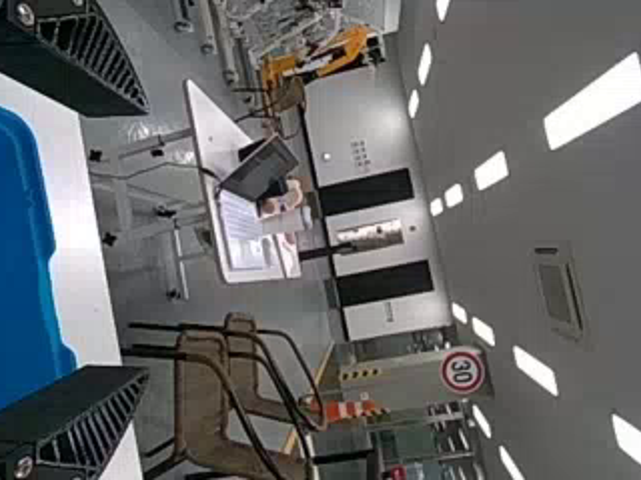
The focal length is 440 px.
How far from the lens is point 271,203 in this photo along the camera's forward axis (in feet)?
5.616

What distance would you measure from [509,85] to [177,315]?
3733mm

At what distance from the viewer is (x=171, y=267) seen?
2.438m

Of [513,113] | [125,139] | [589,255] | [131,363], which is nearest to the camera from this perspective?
[131,363]

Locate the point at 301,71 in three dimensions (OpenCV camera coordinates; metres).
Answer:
(-0.293, -2.557, 6.537)

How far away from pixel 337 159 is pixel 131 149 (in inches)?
300.19

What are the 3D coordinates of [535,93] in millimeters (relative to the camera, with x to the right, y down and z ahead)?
(1831, -1256, 3727)

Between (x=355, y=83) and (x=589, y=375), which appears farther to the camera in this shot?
(x=355, y=83)

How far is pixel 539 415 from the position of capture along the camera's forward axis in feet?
17.689

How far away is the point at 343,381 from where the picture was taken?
8.087m

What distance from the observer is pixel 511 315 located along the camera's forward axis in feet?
18.749

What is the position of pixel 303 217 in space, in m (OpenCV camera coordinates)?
(-0.069, -0.091, 1.714)

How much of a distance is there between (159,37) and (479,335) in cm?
688.8

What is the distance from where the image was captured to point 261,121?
555.3cm

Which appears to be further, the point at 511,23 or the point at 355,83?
the point at 355,83

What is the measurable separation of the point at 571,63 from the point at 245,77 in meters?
3.387

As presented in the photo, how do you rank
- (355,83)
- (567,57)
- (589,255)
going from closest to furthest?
(567,57) → (589,255) → (355,83)

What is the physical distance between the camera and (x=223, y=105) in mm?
4106

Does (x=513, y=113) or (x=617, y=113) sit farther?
(x=513, y=113)

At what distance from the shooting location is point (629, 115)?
2.585m

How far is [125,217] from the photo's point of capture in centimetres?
131.6

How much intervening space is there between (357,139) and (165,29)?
5936 millimetres

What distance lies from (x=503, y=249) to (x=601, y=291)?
2.139 m
